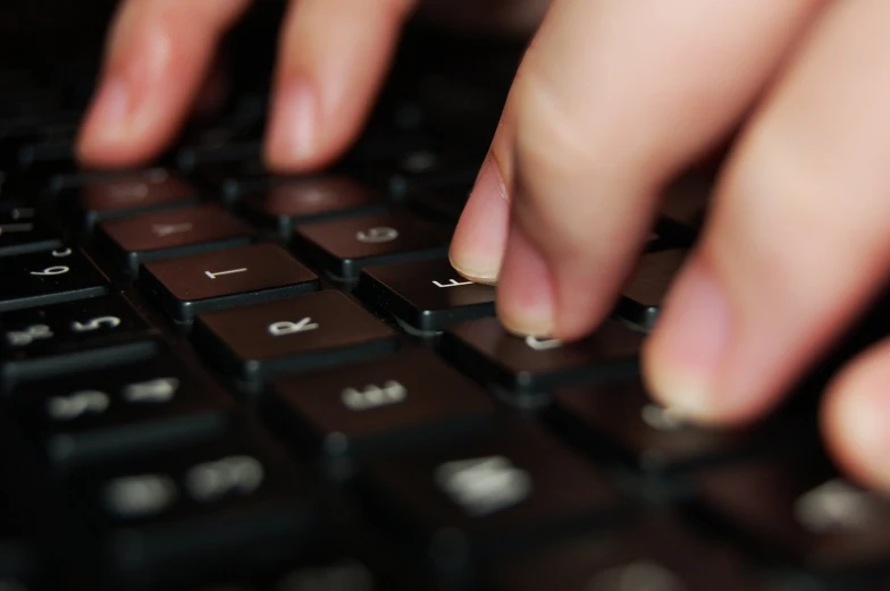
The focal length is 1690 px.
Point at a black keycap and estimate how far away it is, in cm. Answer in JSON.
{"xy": [492, 490], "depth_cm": 11.1}
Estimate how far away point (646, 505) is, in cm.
11.1
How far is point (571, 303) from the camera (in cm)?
13.3
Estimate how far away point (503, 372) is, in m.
0.126
